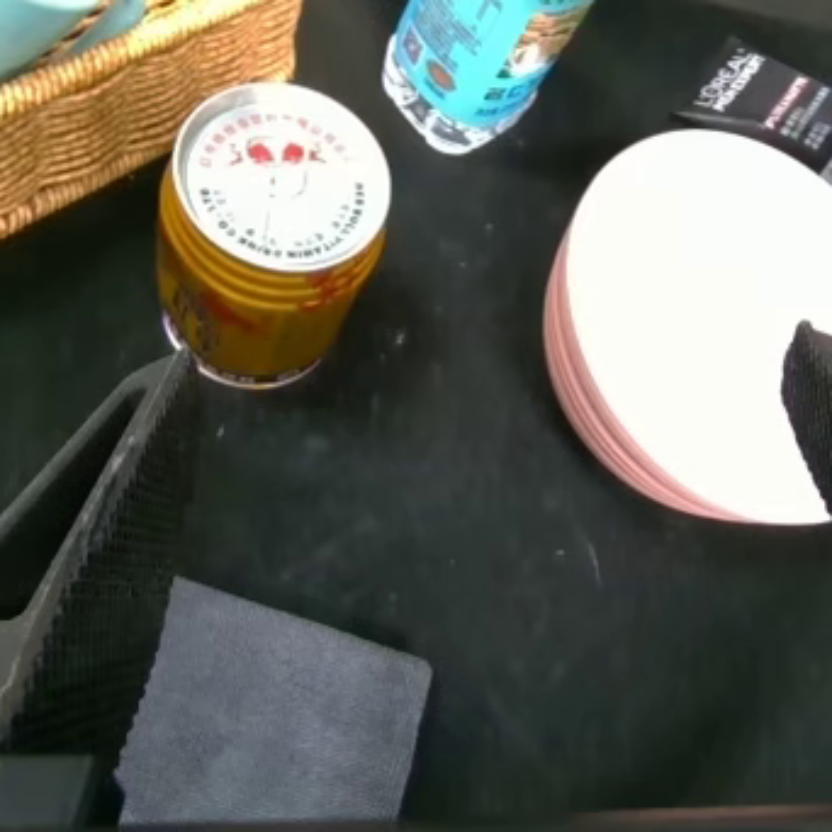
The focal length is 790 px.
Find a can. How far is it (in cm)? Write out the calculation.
Location: (276, 195)
Endpoints: (161, 221), (380, 252)
Span in pixels = √((380 − 161)² + (252 − 221)²) = 221 px
True span ≈ 6.1 cm
Depth = focal length × true span / span in pixels = 790 × 6.1 / 221 = 21.8 cm
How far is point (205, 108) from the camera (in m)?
0.207
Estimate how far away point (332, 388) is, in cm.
29.3
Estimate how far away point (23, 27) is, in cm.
21.4
